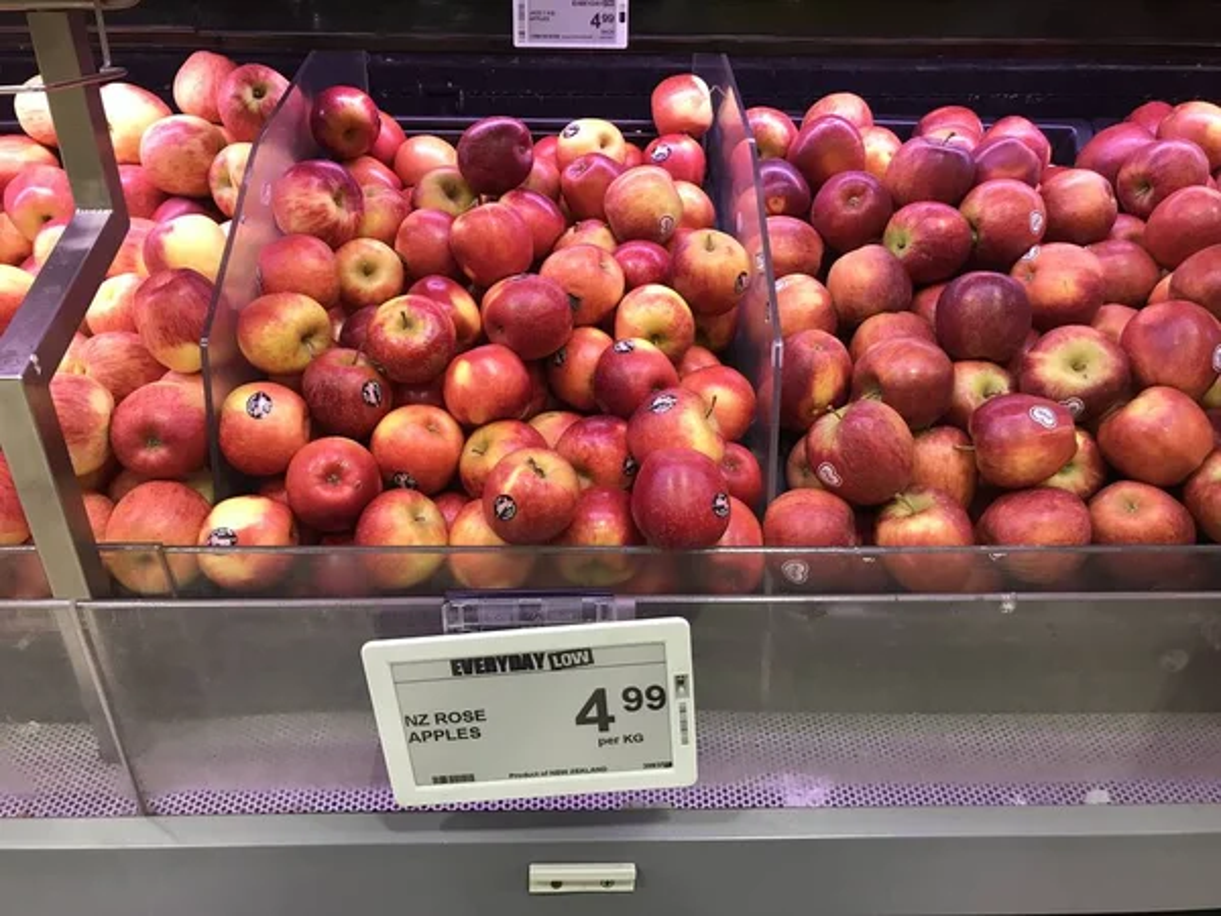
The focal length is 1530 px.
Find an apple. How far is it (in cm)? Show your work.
Position in the image: (155, 530)
Edge pixels: (135, 591), (176, 481)
Size in the image = √((176 − 135)² + (591 − 481)²) = 117 px
True size ≈ 7.1 cm
Depth = focal length × true size ÷ size in the image = 1530 × 7.1 ÷ 117 = 92.8 cm
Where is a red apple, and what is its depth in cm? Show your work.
Position in the image: (1156, 436)
Edge pixels: (1099, 444), (1211, 430)
Size in the image = √((1211 − 1099)² + (444 − 430)²) = 113 px
True size ≈ 7.1 cm
Depth = focal length × true size ÷ size in the image = 1530 × 7.1 ÷ 113 = 96.1 cm
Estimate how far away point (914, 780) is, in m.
0.886
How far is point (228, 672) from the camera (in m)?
0.858
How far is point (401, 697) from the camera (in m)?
0.790
